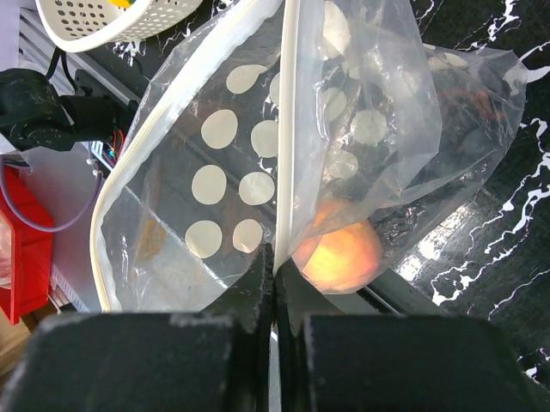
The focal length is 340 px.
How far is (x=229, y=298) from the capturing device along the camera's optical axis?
3.46 inches

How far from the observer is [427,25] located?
254 mm

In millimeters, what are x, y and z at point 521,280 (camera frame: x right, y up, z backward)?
(186, -54, -255)

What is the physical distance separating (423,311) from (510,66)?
206 millimetres

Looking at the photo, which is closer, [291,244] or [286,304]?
[286,304]

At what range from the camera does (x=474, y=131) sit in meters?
0.239

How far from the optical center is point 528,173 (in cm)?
23.9

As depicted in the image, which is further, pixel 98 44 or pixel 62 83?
pixel 62 83

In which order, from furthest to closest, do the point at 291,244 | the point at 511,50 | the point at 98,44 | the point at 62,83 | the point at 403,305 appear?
the point at 62,83 → the point at 98,44 → the point at 403,305 → the point at 511,50 → the point at 291,244

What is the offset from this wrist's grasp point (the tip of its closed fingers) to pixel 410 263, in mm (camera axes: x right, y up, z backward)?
(120, -29, -151)

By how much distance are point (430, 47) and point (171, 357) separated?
0.292m

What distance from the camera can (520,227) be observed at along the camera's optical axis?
0.248 m

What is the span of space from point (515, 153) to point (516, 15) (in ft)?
0.303

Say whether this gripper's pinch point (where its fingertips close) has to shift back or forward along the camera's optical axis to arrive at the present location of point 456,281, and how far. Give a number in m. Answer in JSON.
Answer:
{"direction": "forward", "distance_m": 0.133}

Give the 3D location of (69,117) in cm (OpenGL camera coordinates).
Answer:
(-26.6, 11.8, -42.3)

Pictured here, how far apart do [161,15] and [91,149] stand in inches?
11.86

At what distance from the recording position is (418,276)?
29.9 centimetres

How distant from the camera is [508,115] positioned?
236 millimetres

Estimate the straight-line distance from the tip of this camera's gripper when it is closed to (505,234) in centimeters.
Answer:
20.5

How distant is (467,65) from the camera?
9.44 inches

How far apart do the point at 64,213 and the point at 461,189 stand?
0.686 m

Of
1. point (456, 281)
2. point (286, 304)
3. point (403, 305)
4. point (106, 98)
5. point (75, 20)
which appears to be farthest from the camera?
point (106, 98)

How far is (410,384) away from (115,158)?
21.70 inches

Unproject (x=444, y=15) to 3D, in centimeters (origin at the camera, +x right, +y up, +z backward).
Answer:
(12.3, 14.4, -24.7)

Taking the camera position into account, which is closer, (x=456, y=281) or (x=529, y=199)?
(x=529, y=199)

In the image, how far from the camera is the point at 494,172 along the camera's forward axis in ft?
0.821

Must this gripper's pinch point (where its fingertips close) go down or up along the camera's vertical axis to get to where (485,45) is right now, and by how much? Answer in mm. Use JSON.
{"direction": "up", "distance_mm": 136}
